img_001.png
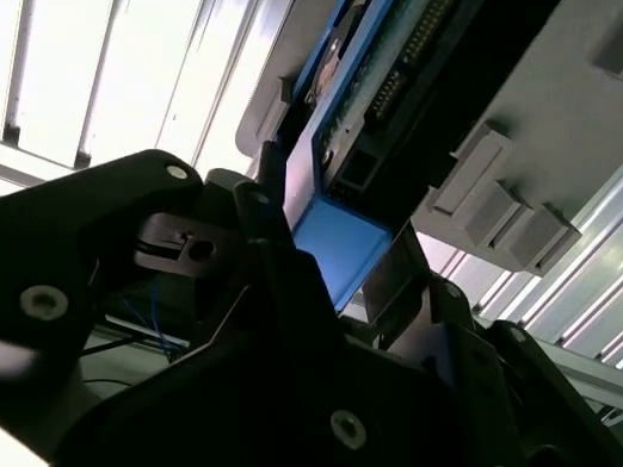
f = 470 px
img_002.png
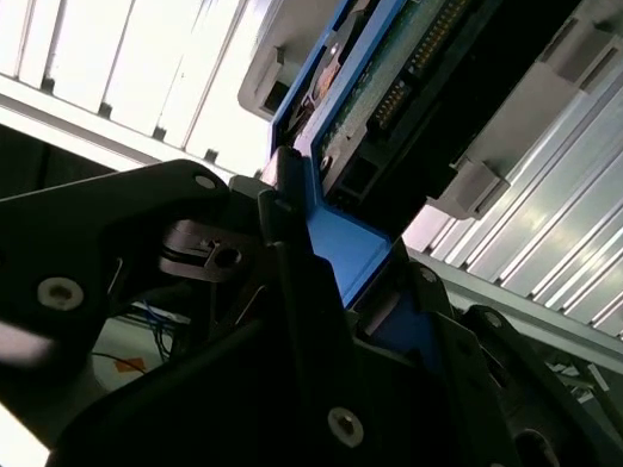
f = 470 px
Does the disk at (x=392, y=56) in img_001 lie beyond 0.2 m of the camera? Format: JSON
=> {"result": false}
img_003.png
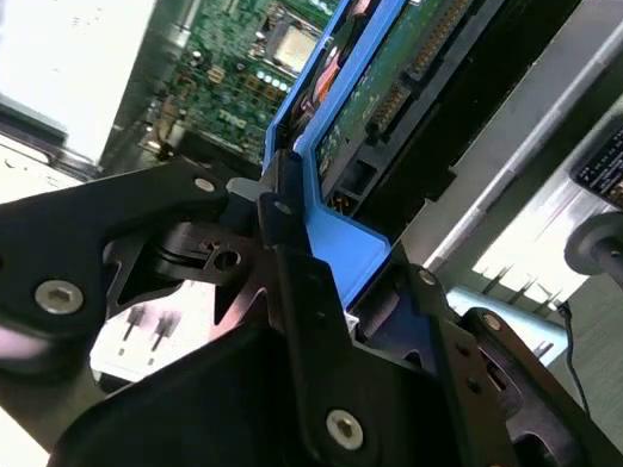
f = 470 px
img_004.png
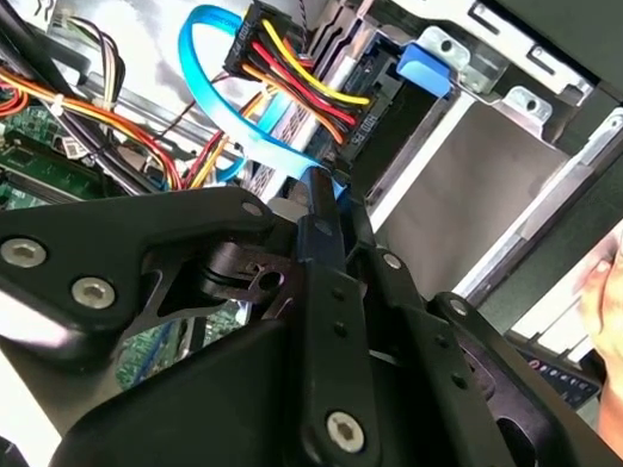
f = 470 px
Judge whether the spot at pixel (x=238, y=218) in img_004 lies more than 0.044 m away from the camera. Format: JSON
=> {"result": true}
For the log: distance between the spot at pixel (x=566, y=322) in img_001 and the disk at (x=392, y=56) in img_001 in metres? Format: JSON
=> {"result_m": 0.312}
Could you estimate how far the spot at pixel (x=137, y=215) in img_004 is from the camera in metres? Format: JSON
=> {"result_m": 0.091}
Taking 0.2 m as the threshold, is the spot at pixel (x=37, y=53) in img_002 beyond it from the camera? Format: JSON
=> {"result": true}
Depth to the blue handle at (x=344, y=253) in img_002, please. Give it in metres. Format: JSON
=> {"result_m": 0.130}
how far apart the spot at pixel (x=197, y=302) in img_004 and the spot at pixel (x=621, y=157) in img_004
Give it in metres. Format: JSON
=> {"result_m": 0.135}
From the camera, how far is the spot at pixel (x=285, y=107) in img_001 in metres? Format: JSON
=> {"result_m": 0.222}
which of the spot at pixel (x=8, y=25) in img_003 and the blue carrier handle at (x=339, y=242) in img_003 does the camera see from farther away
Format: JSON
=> {"result": "spot at pixel (x=8, y=25) in img_003"}
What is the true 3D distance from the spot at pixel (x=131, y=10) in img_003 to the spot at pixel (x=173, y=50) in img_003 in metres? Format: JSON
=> {"result_m": 0.150}
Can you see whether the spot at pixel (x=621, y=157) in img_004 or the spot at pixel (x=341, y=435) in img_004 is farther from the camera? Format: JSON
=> {"result": "spot at pixel (x=621, y=157) in img_004"}
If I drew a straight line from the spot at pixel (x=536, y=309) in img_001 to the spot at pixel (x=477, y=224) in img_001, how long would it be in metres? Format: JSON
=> {"result_m": 0.103}
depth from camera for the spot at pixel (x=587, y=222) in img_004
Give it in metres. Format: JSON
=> {"result_m": 0.160}
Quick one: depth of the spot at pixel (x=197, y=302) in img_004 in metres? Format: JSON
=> {"result_m": 0.110}
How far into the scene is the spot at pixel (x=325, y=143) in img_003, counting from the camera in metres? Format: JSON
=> {"result_m": 0.157}
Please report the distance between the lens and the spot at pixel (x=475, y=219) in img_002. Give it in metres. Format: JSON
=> {"result_m": 0.361}
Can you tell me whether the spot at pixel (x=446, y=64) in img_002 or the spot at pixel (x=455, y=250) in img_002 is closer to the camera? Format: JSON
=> {"result": "spot at pixel (x=446, y=64) in img_002"}
